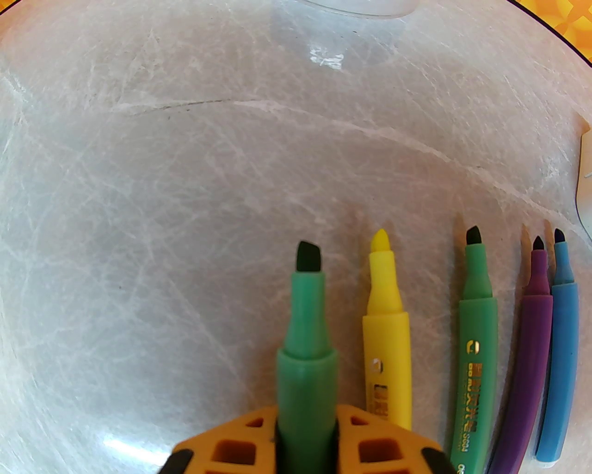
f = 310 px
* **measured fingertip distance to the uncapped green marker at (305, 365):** 1.3 inches
